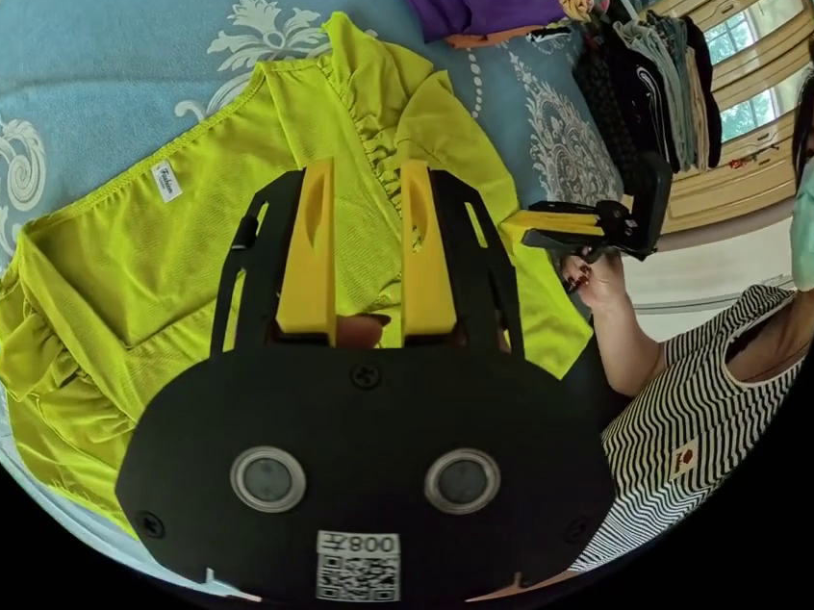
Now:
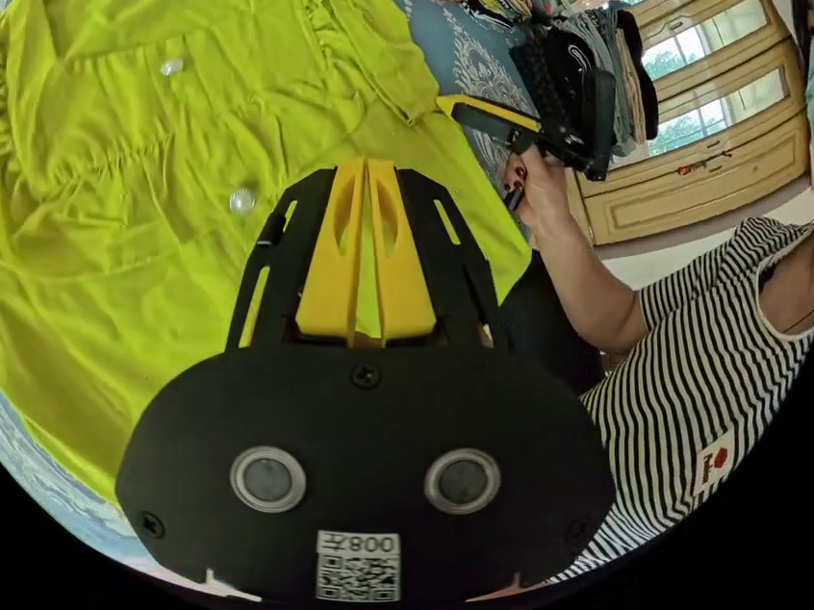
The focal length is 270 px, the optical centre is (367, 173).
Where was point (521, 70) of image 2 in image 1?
[586, 97]
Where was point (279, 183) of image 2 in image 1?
hidden
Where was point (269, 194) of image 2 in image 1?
hidden
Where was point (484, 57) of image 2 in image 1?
[554, 103]
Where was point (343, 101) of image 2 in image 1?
hidden
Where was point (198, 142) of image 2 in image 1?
hidden
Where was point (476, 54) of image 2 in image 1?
[548, 106]
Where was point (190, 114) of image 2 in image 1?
hidden
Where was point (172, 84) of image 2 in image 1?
hidden
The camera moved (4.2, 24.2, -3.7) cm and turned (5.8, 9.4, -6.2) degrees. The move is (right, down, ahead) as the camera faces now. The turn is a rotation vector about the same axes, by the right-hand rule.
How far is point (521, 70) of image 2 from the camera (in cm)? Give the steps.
Same point in image 1: (586, 97)
Lens distortion: too large to triangulate
Depth by eye ≈ 76.4 cm
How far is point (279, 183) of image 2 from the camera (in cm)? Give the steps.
Same point in image 1: hidden, so can't triangulate
Depth by eye ≈ 24.8 cm
